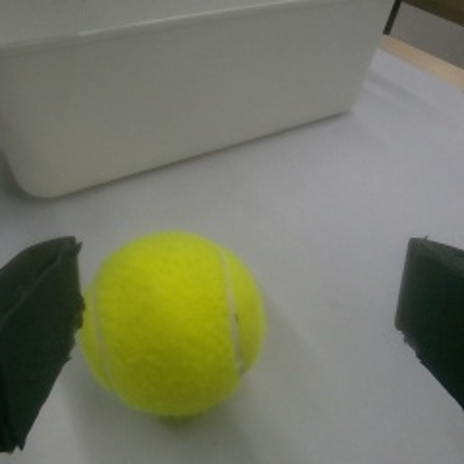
Give me the range from the camera to the ball. Tell me briefly. 12.7cm, roughly.
How wide do my fingers need to spread to hold the ball? Tell me briefly. Looks like 5.9cm.
